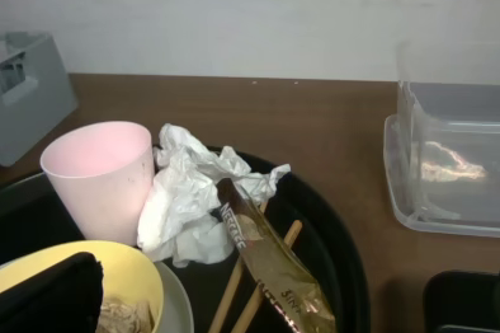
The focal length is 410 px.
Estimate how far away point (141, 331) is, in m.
0.24
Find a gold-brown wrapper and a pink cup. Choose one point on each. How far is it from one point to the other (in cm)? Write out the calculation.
Gold-brown wrapper: pixel (287, 282), depth ~ 26.7 cm
Pink cup: pixel (98, 159), depth ~ 33.4 cm
Offset across the image ~ 17.2 cm
Depth offset = 33.4 - 26.7 = 6.7 cm
Total distance = sqrt(offset across the image**2 + depth offset**2) = sqrt(17.2**2 + 6.7**2) = 18.5 cm
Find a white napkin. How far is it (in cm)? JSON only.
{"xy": [182, 233], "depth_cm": 31.3}
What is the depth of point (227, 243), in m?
0.32
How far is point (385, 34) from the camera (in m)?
0.58
